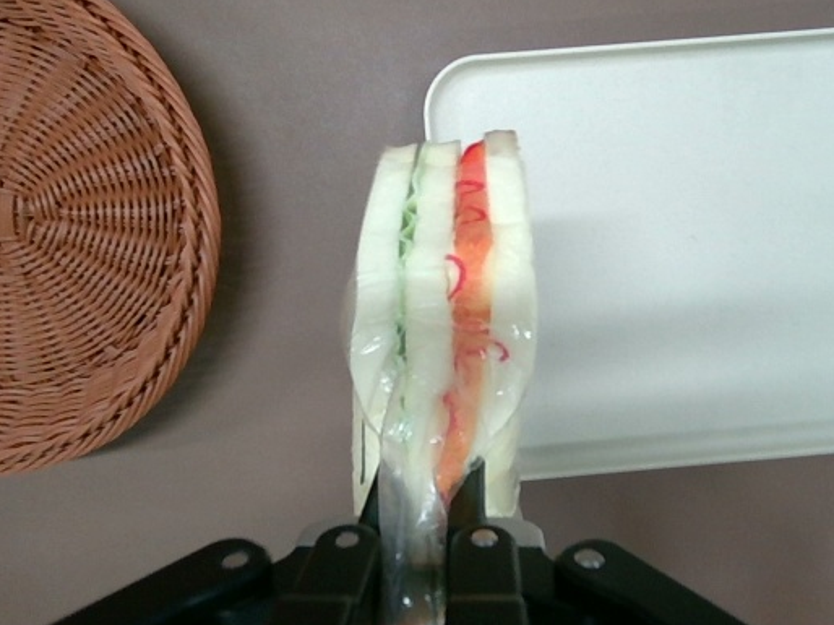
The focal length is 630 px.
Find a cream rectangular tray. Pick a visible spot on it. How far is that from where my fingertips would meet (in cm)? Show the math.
Where the fingertips would meet: pixel (434, 489), depth: about 16.3 cm
Cream rectangular tray: pixel (763, 210), depth: about 39.6 cm
Ahead = object depth - fingertip depth = 39.6 - 16.3 = 23.3 cm
Right of the fingertips: about 19.0 cm
Down from the fingertips: about -10.1 cm
Total distance = sqrt(ahead^2 + right^2 + down^2) = sqrt(23.3^2 + 19.0^2 + (-10.1)^2) = 31.7 cm
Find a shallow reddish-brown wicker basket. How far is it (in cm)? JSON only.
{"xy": [90, 223], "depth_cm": 37.7}
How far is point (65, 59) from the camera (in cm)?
36.4
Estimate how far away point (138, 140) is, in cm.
37.0
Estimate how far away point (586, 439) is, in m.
0.413
